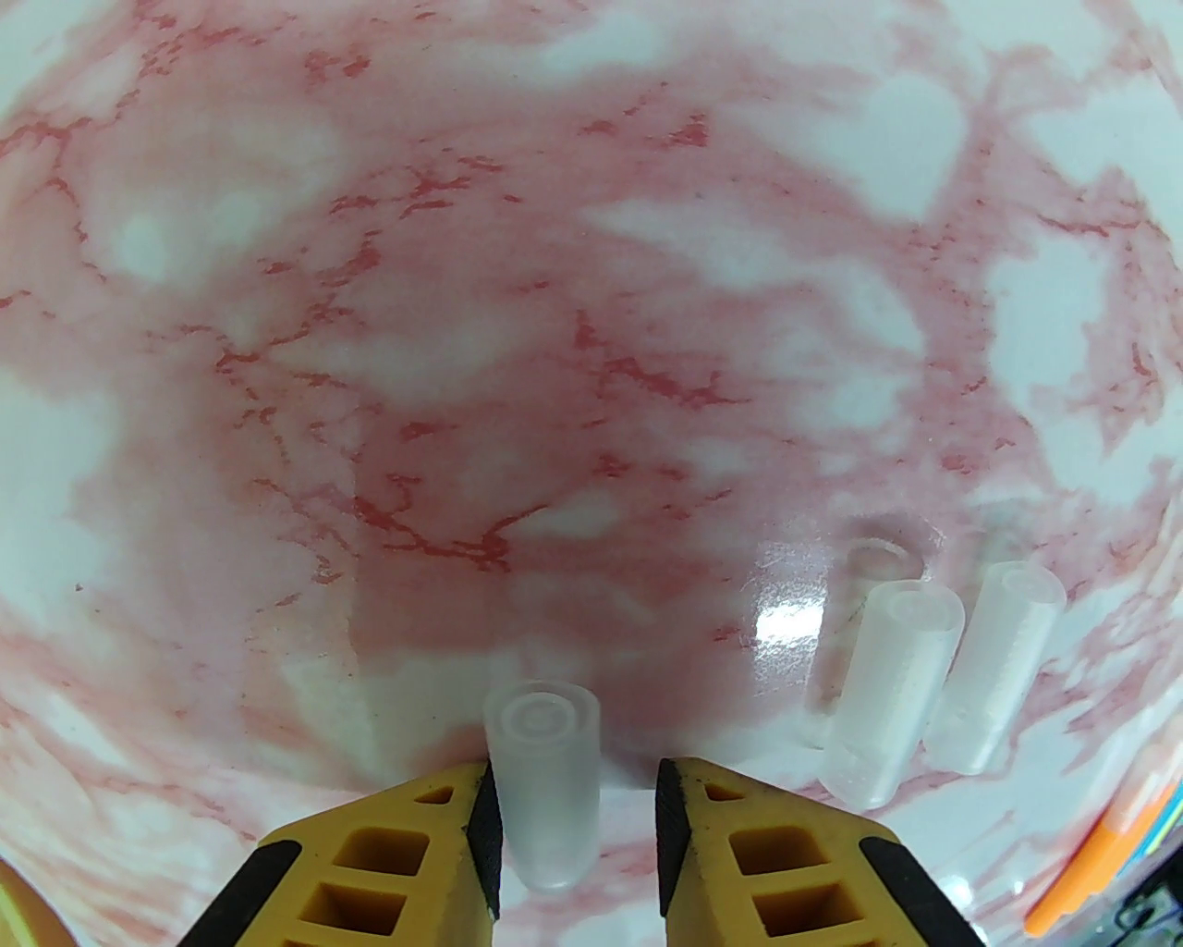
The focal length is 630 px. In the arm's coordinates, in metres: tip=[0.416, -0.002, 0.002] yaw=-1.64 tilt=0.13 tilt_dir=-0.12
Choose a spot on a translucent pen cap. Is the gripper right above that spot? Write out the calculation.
Translucent pen cap: at (540, 725)
Going straight down, the gripper lands at: (543, 765)
Offset right in the picture ≈ 0.000 m
Offset up in the picture ≈ 0.019 m
Picture right, in the arm's axes = (cos(yaw), sin(yaw)) = (cos(-1.64), sin(-1.64)) = (-0.069, -0.998)
Picture up, in the arm's axes = (-sin(yaw), cos(yaw)) = (0.998, -0.069)
Move = offset right × picture right + offset up × picture up = 0.000 × (-0.069, -0.998) + 0.019 × (0.998, -0.069) = (0.019, -0.001) m
Target = tip + move = (0.416, -0.002) + (0.019, -0.001) = (0.435, -0.003) m
Length of the move = √(0.019² + (-0.001)²) = 0.019 m
Lined up (within 0.02 m)? 0.019 < 0.02, so yes
